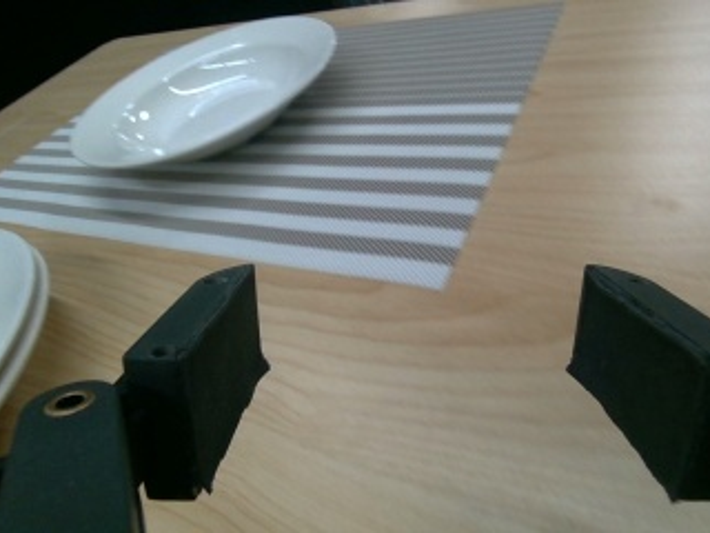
more remote of pixel (205,371) and pixel (635,187): Pixel (635,187).
farther from viewpoint pixel (238,81) vs pixel (462,280): Pixel (238,81).
pixel (267,83) distance from lens: 0.402 m.
Euclidean distance pixel (7,174) to pixel (205,371): 0.489 m.
measured depth of pixel (7,174): 0.453 m.
pixel (629,205) z-depth: 0.211 m.
